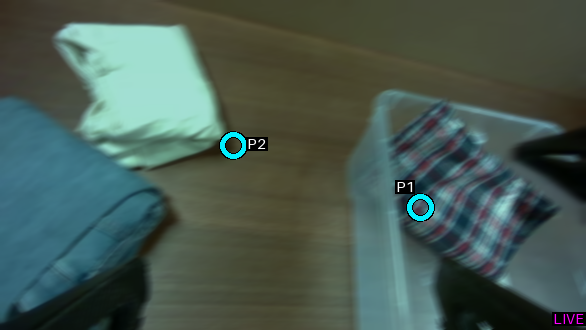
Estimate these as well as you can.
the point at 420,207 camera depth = 37 cm
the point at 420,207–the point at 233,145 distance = 26 cm
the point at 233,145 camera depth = 42 cm
